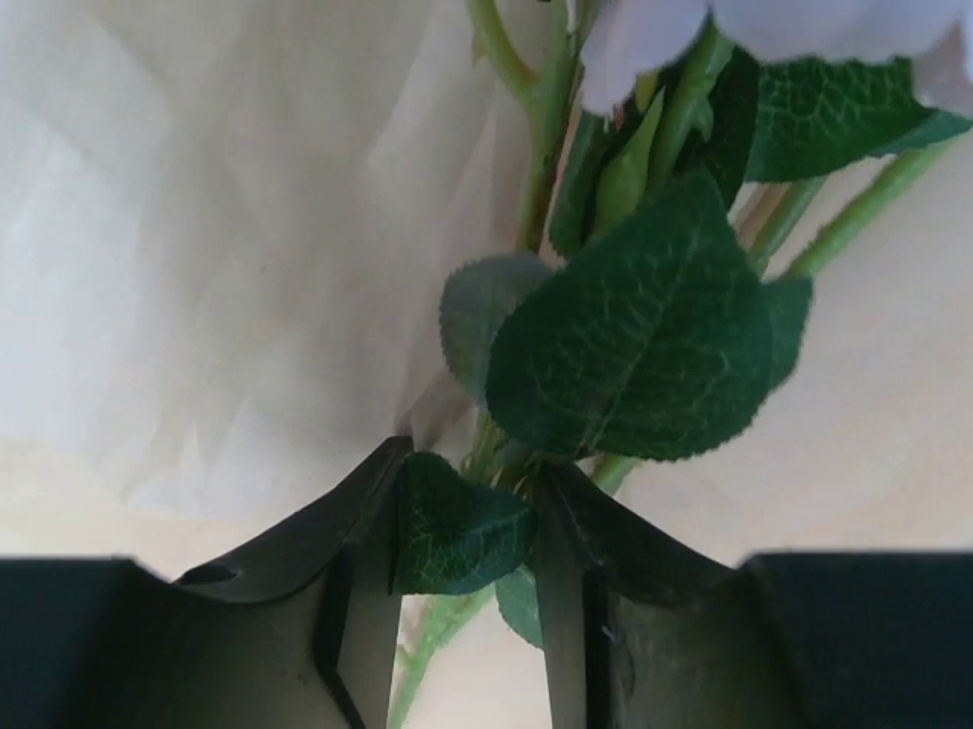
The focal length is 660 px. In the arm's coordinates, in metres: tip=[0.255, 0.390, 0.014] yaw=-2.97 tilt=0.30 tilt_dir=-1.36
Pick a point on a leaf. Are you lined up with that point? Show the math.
Leaf: pixel (459, 532)
Spot straight below the gripper: (467, 452)
Error right in the picture ≈ 0.000 m
Error up in the picture ≈ 0.009 m (as if seen from straight overhead; perspective puts the point's pixel below the landing spot)
Picture right, in the arm's axes = (cos(yaw), sin(yaw)) = (cos(-2.97), sin(-2.97)) = (-0.985, -0.171)
Picture up, in the arm's axes = (-sin(yaw), cos(yaw)) = (0.171, -0.985)
Move = error right × picture right + error up × picture up = 0.000 × (-0.985, -0.171) + 0.009 × (0.171, -0.985) = (0.002, -0.009) m
Target = tip + move = (0.255, 0.390) + (0.002, -0.009) = (0.257, 0.381) m
Length of the move = √(0.002² + (-0.009)²) = 0.009 m
Lined up (within 0.02 m)? 0.009 < 0.02, so yes
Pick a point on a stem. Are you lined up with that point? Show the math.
Stem: pixel (452, 623)
Spot straight below the gripper: (467, 452)
Error right in the picture ≈ -0.005 m
Error up in the picture ≈ -0.058 m
Picture right, in the arm's axes = (cos(yaw), sin(yaw)) = (cos(-2.97), sin(-2.97)) = (-0.985, -0.171)
Picture up, in the arm's axes = (-sin(yaw), cos(yaw)) = (0.171, -0.985)
Move = error right × picture right + error up × picture up = -0.005 × (-0.985, -0.171) + (-0.058) × (0.171, -0.985) = (-0.005, 0.058) m
Target = tip + move = (0.255, 0.390) + (-0.005, 0.058) = (0.250, 0.448) m
Length of the move = √((-0.005)² + 0.058²) = 0.058 m
Lined up (within 0.02 m)? 0.058 ≥ 0.02, so no
